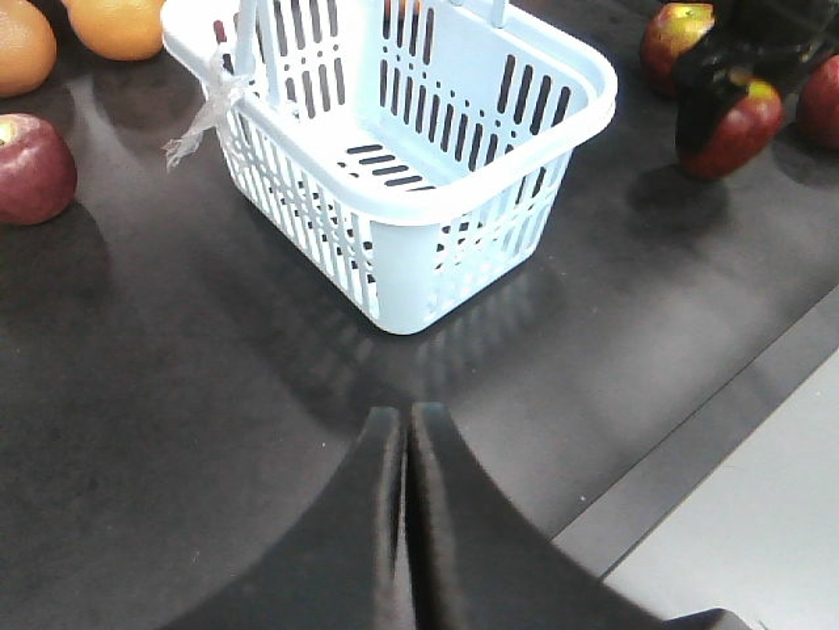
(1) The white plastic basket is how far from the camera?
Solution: 55.9 centimeters.
